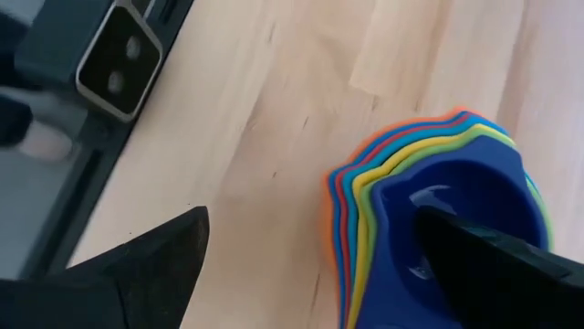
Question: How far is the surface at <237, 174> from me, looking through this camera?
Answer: 0.162 metres.

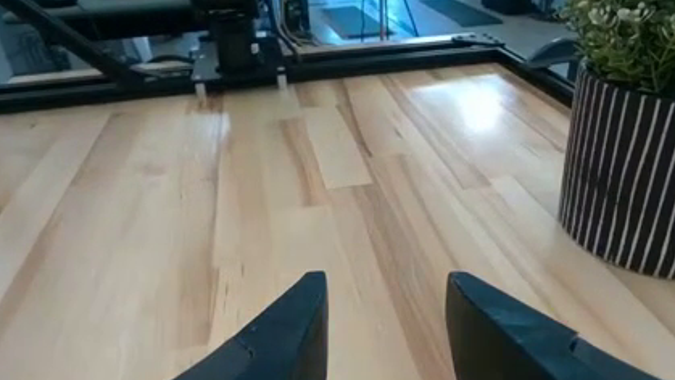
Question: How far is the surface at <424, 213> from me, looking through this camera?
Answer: 0.410 metres.

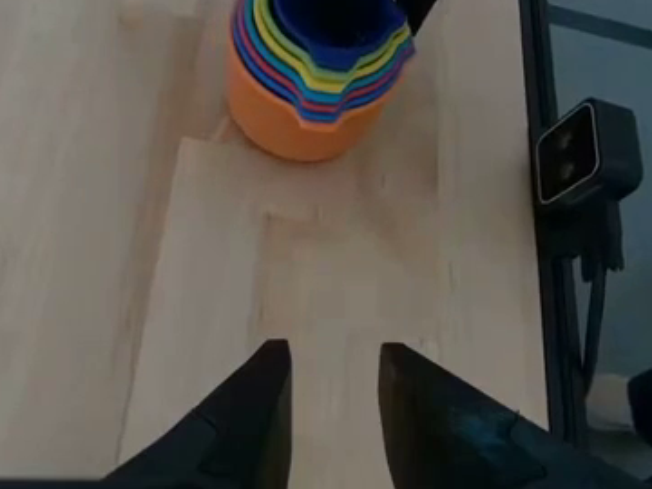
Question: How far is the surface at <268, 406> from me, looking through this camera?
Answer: 0.076 metres.

